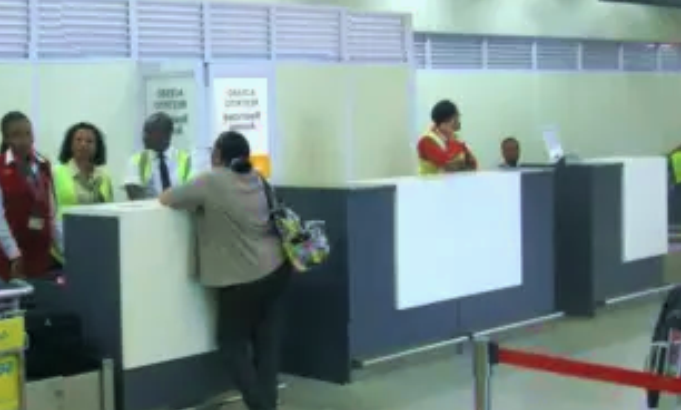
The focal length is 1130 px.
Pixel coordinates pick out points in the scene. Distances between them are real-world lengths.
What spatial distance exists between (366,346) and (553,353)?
156 cm

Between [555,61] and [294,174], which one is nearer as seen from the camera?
[294,174]

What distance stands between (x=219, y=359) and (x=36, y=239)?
1372mm

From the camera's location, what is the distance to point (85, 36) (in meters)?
9.12

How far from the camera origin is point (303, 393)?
7.02m

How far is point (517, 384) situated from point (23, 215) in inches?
126

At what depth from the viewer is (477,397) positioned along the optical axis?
147 inches

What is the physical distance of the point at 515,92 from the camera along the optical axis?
15.3 metres

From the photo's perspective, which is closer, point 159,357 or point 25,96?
point 159,357

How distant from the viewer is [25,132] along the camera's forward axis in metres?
6.66

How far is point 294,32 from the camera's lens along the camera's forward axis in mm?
10913

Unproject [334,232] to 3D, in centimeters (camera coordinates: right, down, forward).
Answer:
(-4, 16, 672)

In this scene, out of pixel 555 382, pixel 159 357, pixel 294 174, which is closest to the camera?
pixel 159 357

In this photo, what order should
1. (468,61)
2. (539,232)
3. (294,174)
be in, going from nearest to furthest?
1. (539,232)
2. (294,174)
3. (468,61)

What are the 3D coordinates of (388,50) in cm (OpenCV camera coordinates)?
(49, -163, 1209)

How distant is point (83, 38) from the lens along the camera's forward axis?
909cm

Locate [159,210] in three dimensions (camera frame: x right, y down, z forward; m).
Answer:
(-0.96, 0.03, 5.91)

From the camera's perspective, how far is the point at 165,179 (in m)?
7.55

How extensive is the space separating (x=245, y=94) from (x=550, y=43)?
7.33 metres

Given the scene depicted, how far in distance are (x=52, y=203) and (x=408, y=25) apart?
21.0 ft

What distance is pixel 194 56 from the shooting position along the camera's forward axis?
10.0 m

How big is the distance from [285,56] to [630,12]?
8.33 m

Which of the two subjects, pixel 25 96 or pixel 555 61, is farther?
pixel 555 61
